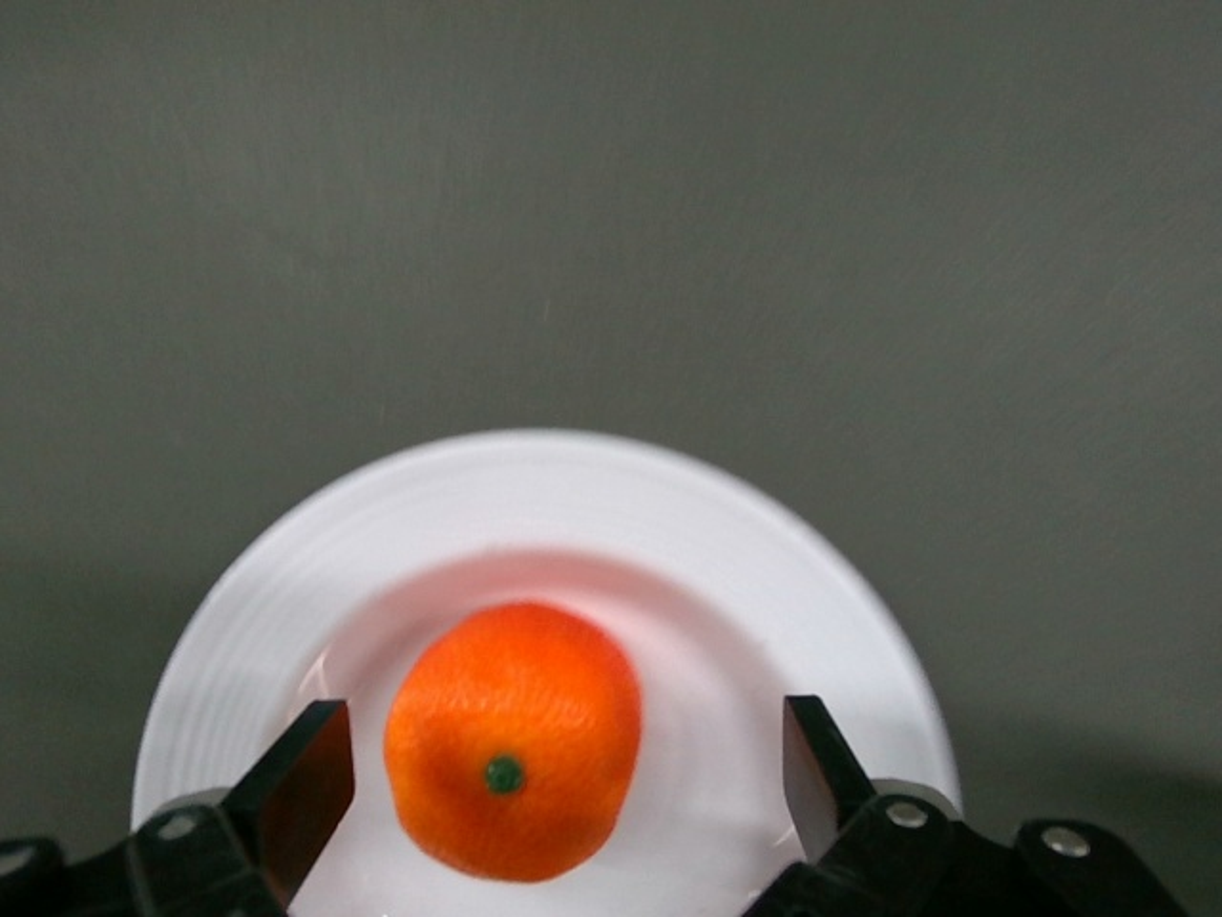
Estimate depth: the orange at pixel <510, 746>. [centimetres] approx. 16.6cm
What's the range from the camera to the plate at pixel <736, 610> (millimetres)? approx. 194mm
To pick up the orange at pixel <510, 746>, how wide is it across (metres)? approx. 0.061m
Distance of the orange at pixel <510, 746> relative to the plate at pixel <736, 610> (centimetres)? approx. 6.7cm
